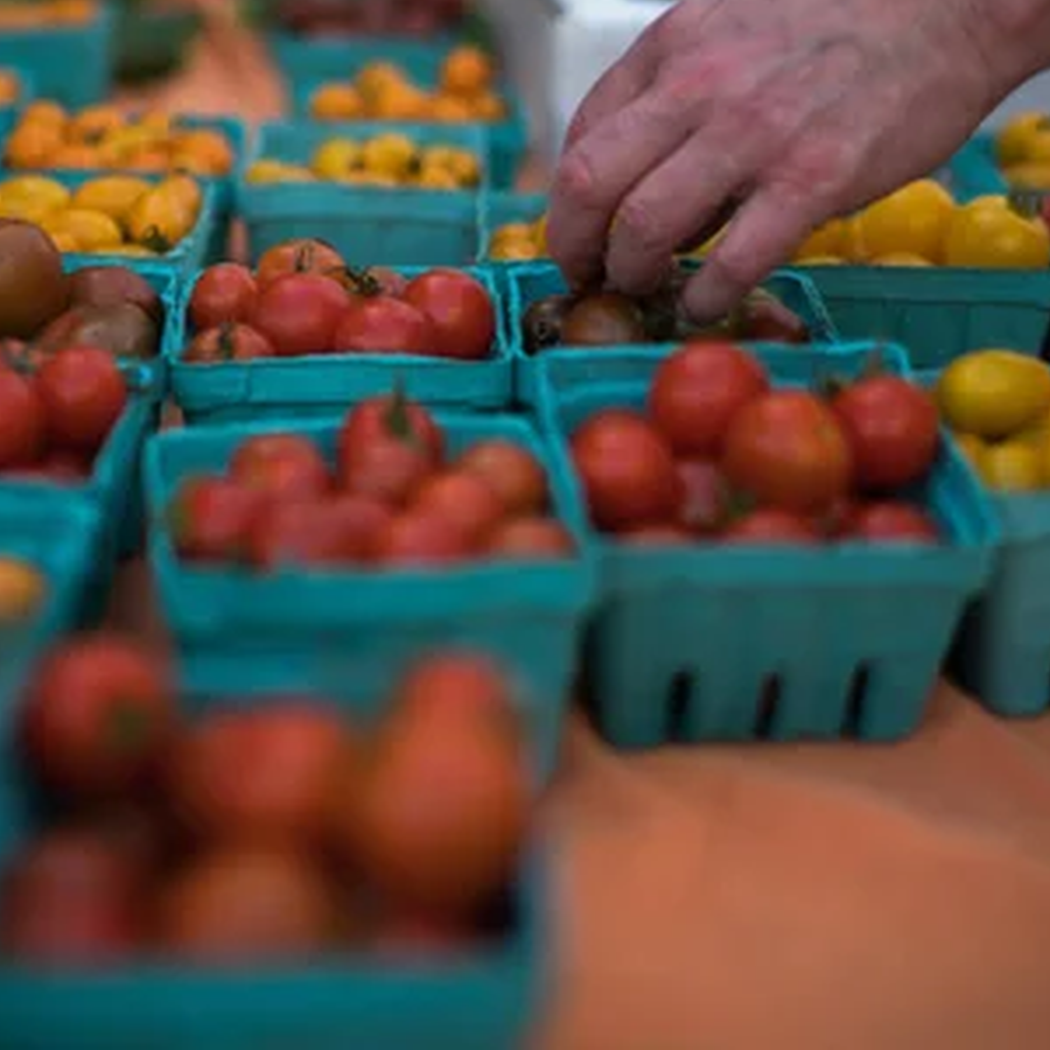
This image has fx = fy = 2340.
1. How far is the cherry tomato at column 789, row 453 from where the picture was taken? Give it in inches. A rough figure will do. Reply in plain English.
In camera coordinates, the cherry tomato at column 789, row 453 has a depth of 21 in.
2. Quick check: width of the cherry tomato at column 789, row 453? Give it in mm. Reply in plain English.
A grasp on the cherry tomato at column 789, row 453 requires a jaw opening of about 30 mm.
